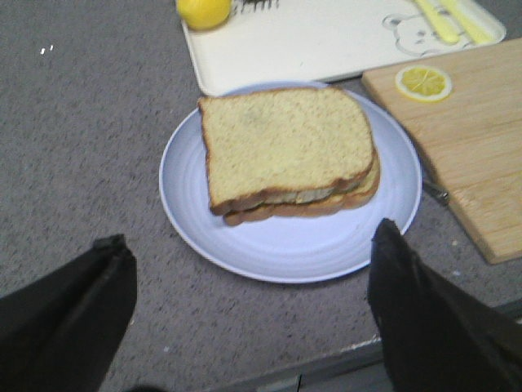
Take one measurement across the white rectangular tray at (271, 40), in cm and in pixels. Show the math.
Real span ≈ 30.2 cm
Opposite edges: (190, 52), (427, 22)
Span in the image = √((427 − 190)² + (52 − 22)²) = 239 px
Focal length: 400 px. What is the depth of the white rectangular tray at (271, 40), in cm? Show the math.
Distance from the camera = focal length × real span / span in the image = 400 × 30.2 / 239 = 50.5 cm
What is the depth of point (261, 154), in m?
0.325
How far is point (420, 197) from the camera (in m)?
0.325
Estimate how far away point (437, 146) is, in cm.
37.2
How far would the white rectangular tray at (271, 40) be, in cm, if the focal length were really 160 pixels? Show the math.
Distance from the camera = focal length × real span / span in the image = 160 × 30.2 / 239 = 20.2 cm
